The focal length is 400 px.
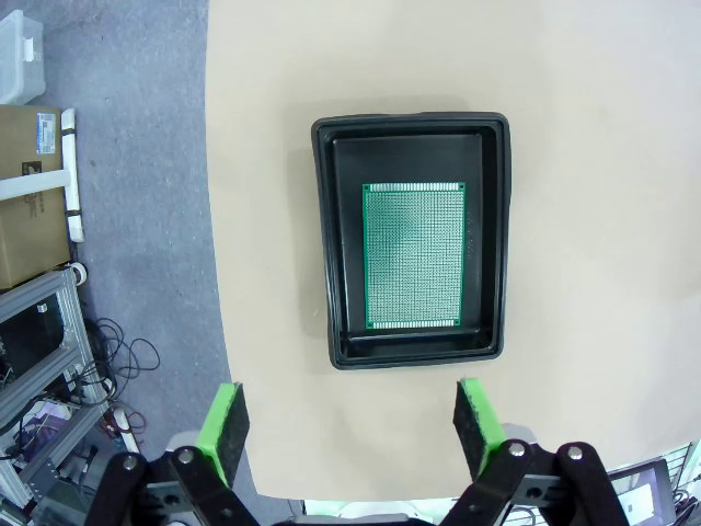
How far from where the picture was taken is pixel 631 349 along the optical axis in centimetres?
33.3

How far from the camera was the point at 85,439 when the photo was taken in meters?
1.51

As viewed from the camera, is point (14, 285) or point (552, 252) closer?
point (552, 252)

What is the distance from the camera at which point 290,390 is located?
35.2 centimetres

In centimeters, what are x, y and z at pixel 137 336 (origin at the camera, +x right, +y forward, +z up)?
(-80.7, 133.5, -25.9)

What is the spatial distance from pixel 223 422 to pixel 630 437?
49.0 cm

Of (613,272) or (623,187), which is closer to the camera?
(623,187)

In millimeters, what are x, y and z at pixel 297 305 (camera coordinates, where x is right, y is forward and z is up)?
(-44, 327, -31)

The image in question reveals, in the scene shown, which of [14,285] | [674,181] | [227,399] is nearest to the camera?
[227,399]

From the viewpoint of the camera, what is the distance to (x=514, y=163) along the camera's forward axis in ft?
0.94

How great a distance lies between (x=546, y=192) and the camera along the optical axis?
29.3cm

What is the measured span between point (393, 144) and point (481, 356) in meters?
0.18

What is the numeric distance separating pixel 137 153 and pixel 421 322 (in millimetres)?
1170

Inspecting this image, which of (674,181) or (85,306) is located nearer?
(674,181)

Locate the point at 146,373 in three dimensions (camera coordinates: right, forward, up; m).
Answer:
(-0.810, 1.389, -0.415)

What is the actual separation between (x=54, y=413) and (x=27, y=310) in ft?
1.97

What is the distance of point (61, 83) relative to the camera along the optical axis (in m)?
1.03

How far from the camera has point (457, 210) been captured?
297mm

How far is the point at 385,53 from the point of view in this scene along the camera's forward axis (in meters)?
0.27

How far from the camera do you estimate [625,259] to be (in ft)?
1.00

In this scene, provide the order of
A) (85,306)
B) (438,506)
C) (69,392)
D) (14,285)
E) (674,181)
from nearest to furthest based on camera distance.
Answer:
1. (674,181)
2. (438,506)
3. (14,285)
4. (69,392)
5. (85,306)

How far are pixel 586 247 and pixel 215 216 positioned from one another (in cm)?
31.7

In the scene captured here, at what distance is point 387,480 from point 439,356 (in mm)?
179
